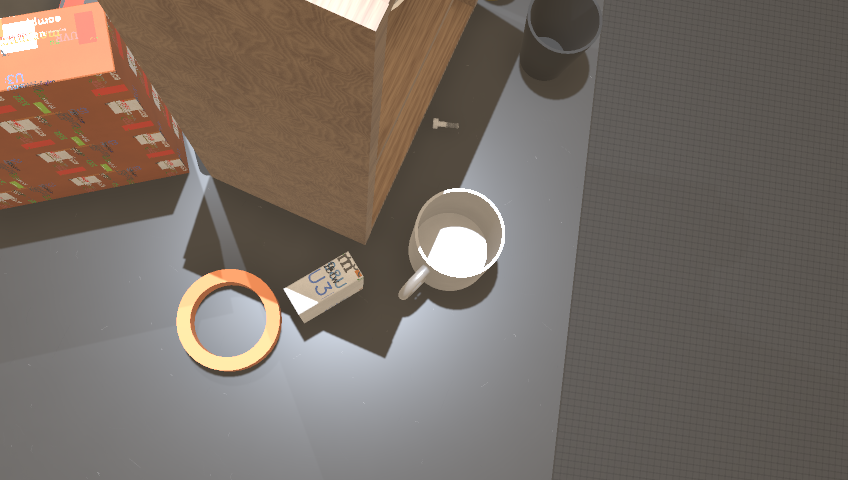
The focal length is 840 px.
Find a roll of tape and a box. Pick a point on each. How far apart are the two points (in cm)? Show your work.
Roll of tape: at (194, 302), depth ≈ 84.5 cm
Box: at (325, 287), depth ≈ 79.3 cm
Offset in the image plane ≈ 13.9 cm
Depth offset = 84.5 - 79.3 = 5.2 cm
Distance = √(offset in the image plane² + depth offset²) = √(13.9² + 5.2²) = 14.8 cm
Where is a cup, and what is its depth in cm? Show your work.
Location: (558, 33)
Edges: (522, 40), (595, 40)
Apparent size = 595 - 522 = 73 px
True size ≈ 7.5 cm
Distance = focal length · true size / apparent size = 840 · 7.5 / 73 = 86.3 cm
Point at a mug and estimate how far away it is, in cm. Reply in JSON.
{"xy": [454, 241], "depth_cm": 89.8}
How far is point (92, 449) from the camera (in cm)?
83.3
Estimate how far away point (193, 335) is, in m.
0.841
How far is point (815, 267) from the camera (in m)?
1.799
